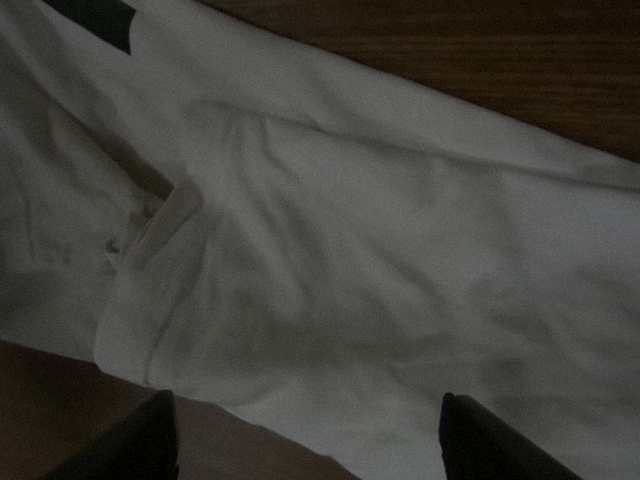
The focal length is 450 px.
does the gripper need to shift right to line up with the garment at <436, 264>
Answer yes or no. yes
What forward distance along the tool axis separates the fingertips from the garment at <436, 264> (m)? around 0.09 meters
